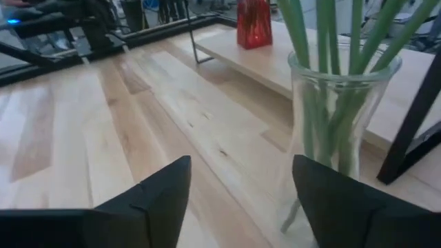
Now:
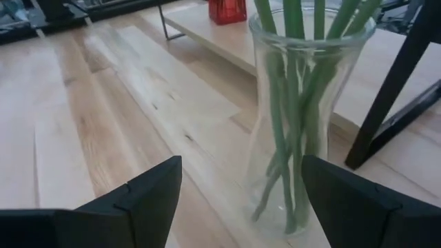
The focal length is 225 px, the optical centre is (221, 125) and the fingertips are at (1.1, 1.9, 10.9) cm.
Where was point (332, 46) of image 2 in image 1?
[361, 80]
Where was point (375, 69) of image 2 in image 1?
[403, 88]
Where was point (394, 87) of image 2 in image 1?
[422, 107]
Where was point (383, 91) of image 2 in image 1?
[412, 111]
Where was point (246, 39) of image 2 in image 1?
[272, 61]
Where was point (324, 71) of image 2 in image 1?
[354, 101]
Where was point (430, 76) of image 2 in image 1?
out of view
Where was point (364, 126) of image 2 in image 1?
[396, 141]
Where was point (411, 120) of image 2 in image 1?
out of view
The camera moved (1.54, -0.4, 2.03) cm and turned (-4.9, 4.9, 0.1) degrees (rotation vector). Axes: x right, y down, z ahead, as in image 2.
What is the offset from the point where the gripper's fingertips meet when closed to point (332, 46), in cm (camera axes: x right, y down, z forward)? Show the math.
Same point in image 1: (361, 80)
Lens distortion: too large to triangulate
Depth by eye: about 9.2 cm
Right of the camera = (x - centre x) * depth / focal length = (332 - 221) * 9.2 / 225 = 4.5 cm
Down from the camera = (y - centre y) * depth / focal length = (46 - 125) * 9.2 / 225 = -3.2 cm
From the fingertips = (right, down, depth) - fingertips = (4.5, -3.2, 9.2) - (1.1, 1.9, 10.9) = (3.4, -5.1, -1.7) cm
Between the fingers? no
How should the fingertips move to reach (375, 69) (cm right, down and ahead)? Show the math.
Same point in image 1: (403, 88)
Lens distortion: small
Without the rotation = (403, 88) rotated by (4.9, -4.9, -0.1) degrees = (376, 71)
Parallax in y = 71 - 69 = 2 px, too small to triangulate
Depth by eye: about 23.6 cm
Right of the camera: about 16.4 cm
Down from the camera: about -5.9 cm
From the fingertips = (right, down, depth) - fingertips = (16.4, -5.9, 23.6) - (1.1, 1.9, 10.9) = (15.3, -7.8, 12.7) cm
Between the fingers? no
